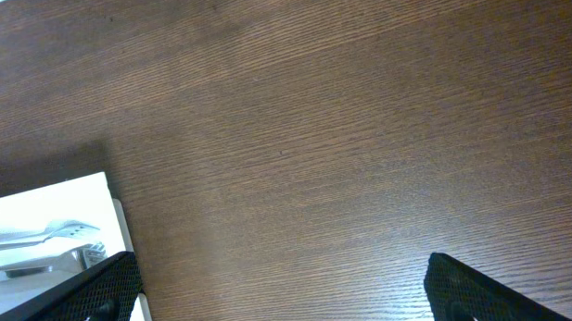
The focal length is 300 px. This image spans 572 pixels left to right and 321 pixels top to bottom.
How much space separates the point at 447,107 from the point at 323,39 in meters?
0.13

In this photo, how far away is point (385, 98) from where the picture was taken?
0.908 feet

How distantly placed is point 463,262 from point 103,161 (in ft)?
1.21

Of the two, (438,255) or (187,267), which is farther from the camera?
(187,267)

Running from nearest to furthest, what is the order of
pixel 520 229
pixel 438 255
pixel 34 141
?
pixel 438 255, pixel 520 229, pixel 34 141

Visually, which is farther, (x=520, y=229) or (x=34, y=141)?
(x=34, y=141)

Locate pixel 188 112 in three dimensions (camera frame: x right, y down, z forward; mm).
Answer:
(-98, -48, 299)

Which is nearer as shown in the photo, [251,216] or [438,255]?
[438,255]

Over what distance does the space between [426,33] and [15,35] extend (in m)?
0.42

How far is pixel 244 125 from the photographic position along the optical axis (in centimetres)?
29.3

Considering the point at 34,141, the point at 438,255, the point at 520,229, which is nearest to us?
the point at 438,255

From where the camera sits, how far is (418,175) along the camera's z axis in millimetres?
277

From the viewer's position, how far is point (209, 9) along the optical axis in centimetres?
29.2

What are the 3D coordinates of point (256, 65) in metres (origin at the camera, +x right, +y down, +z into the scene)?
(-0.029, -0.092, 0.289)

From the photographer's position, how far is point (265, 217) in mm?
295

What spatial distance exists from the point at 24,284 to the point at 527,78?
0.54 meters

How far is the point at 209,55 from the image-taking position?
0.29 m

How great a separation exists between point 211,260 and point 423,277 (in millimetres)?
203

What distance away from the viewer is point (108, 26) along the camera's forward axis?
0.999 feet

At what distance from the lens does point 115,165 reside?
1.018 feet

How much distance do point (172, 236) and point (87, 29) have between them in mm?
236

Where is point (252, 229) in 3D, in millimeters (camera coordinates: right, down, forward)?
(-33, 68, 297)

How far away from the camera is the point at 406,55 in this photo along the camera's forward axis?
0.896 ft
